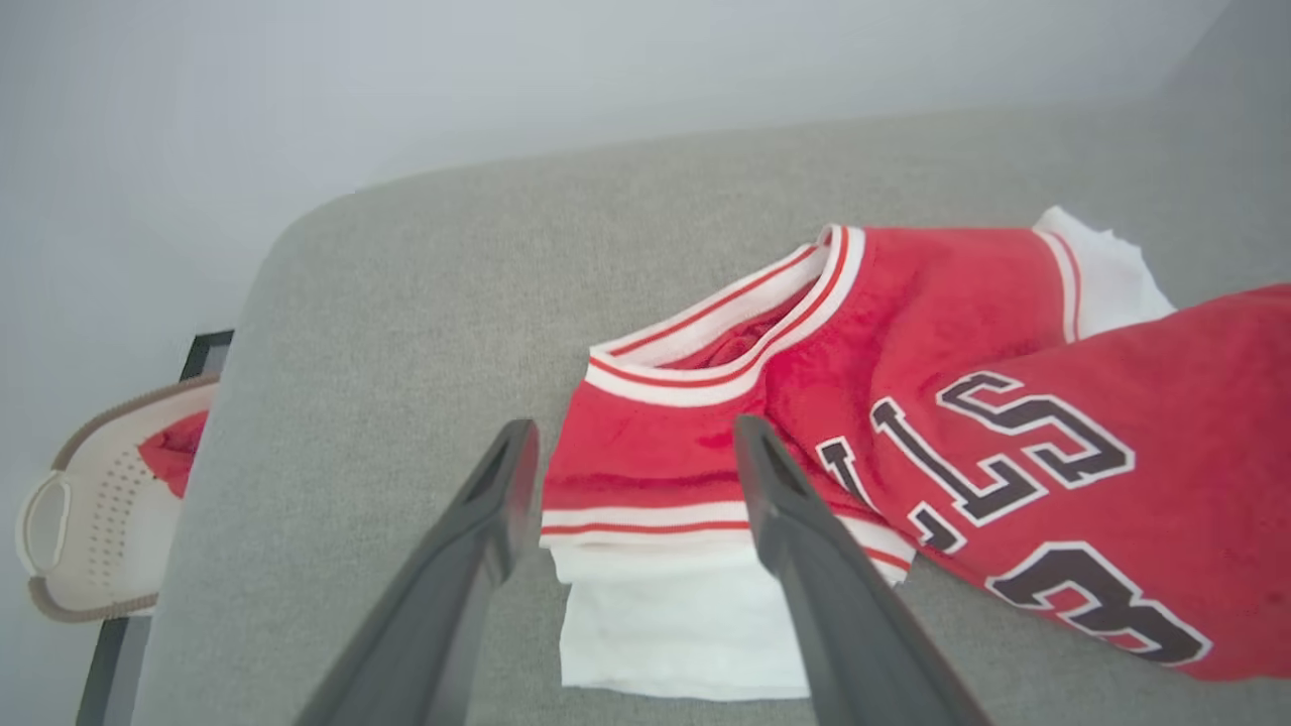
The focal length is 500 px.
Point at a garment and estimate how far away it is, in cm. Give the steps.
Position in the image: (885, 309)
Opposite edges: (707, 299), (920, 546)
Span in pixels = sqrt((920 - 707)^2 + (546 - 299)^2) = 326 px
Real span ≈ 14.4 cm
Distance = focal length * real span / span in pixels = 500 * 14.4 / 326 = 22.1 cm
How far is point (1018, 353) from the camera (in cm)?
21.5
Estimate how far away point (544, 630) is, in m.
0.21
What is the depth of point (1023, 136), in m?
0.36
